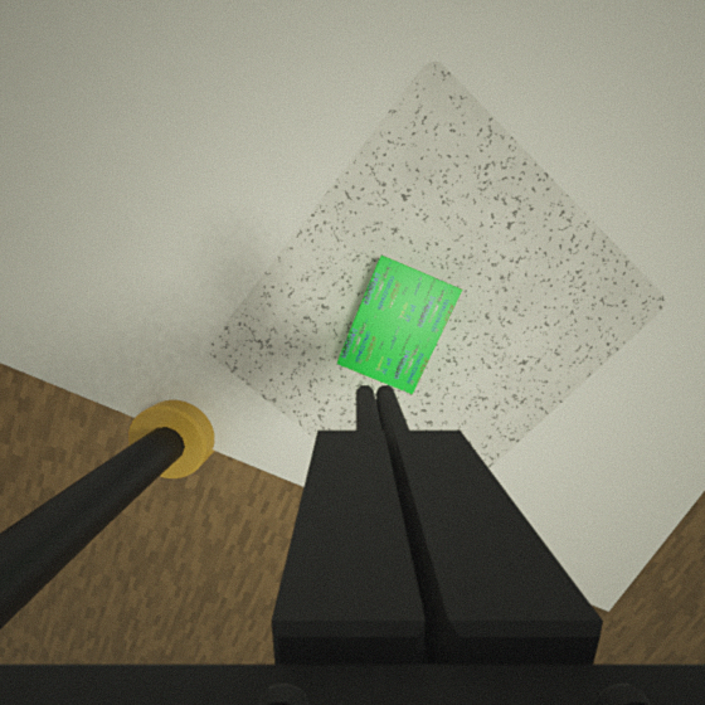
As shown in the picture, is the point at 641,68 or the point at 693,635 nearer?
the point at 641,68

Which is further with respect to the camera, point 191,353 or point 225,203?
point 191,353

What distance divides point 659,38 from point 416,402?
40.0 centimetres

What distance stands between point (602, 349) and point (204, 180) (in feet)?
1.484

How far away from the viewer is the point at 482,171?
283 mm

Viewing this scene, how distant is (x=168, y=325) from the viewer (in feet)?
1.061

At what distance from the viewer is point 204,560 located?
4.247ft

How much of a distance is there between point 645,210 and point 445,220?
197 mm

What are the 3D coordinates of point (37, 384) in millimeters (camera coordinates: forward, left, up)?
(1150, 1248, -127)

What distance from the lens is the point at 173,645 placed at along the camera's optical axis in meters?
1.396

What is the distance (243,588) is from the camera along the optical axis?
1318 millimetres

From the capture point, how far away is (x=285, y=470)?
355 millimetres

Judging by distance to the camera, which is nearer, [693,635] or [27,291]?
[27,291]

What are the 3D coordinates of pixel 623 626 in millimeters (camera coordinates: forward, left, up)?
(1303, -1216, -1227)

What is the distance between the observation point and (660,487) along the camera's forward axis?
346 millimetres

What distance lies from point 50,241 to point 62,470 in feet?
4.667

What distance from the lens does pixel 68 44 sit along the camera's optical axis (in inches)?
10.76

